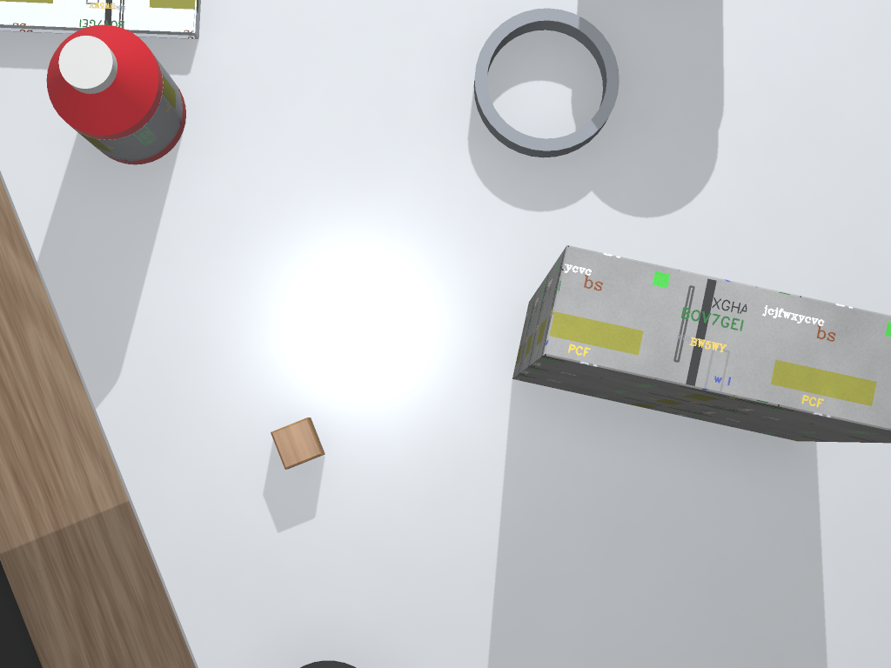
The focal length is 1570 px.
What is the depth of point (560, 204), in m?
1.013
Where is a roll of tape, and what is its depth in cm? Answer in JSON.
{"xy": [560, 25], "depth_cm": 100.4}
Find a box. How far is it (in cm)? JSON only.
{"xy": [708, 350], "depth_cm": 70.1}
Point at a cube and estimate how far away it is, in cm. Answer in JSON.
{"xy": [298, 443], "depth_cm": 97.8}
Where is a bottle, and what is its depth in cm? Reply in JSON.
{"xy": [117, 94], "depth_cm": 89.5}
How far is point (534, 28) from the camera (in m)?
1.014
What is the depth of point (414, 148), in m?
1.016
